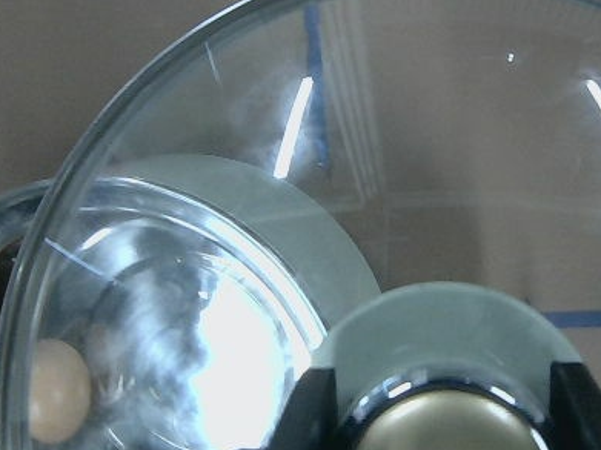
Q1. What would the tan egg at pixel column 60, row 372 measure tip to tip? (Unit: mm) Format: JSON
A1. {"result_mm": 30}

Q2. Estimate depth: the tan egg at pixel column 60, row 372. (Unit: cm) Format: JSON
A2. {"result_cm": 22.1}

